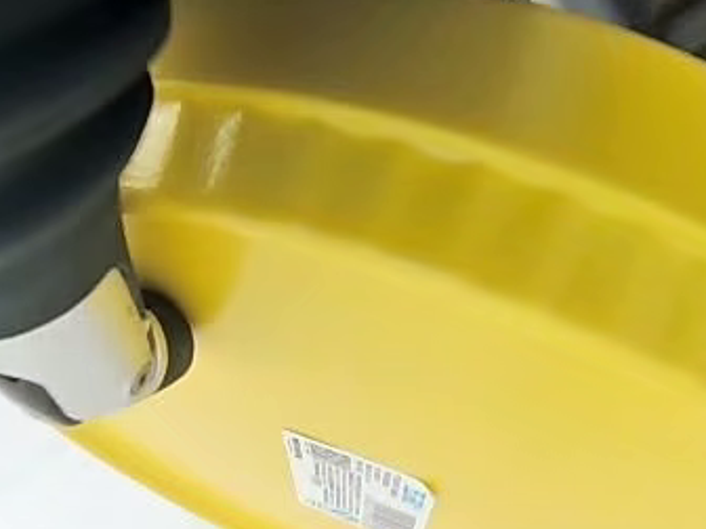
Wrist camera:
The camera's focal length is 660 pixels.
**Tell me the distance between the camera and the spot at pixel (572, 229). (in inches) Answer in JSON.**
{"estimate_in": 3.2}

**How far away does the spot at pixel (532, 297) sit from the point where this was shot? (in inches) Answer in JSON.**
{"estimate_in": 3.1}

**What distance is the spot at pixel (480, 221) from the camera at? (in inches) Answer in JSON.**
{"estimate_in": 3.1}

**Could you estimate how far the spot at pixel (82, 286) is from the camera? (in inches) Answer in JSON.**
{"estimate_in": 2.9}

